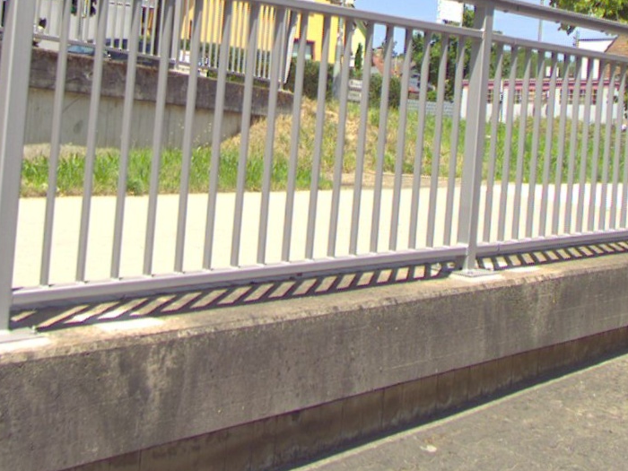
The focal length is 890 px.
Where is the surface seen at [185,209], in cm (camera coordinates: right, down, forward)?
(-94, -18, 639)

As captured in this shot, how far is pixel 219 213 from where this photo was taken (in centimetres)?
629

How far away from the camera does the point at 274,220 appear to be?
6141 mm

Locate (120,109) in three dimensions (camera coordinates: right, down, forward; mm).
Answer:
(-1957, -1215, 8751)

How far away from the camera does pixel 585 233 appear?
6096 mm

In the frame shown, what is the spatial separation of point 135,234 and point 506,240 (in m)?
2.24

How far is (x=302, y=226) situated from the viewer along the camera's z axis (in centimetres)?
598

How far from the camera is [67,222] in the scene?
5425 millimetres

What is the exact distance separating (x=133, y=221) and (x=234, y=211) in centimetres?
90

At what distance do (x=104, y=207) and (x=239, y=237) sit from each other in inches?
55.6

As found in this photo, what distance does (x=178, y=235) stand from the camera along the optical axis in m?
5.17

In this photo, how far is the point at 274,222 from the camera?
6085 millimetres

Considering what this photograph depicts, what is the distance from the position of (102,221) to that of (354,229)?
164 cm

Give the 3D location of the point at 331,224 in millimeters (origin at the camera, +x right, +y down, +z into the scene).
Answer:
(100, -76, 6114)

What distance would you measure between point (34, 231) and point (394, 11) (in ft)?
8.21

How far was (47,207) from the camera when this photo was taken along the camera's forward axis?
5.95 meters

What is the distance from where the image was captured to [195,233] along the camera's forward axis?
17.5 feet
